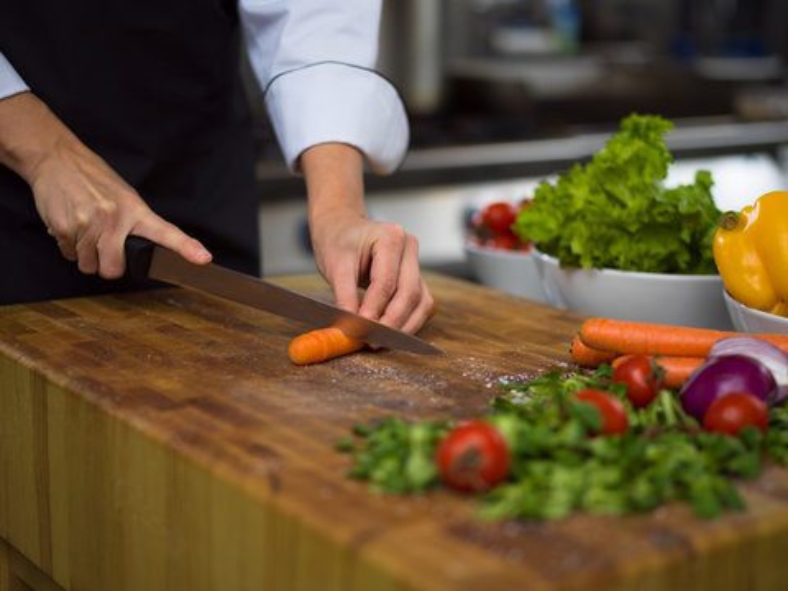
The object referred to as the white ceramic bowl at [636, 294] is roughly 16 cm long.
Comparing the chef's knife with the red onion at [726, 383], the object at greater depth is the chef's knife.
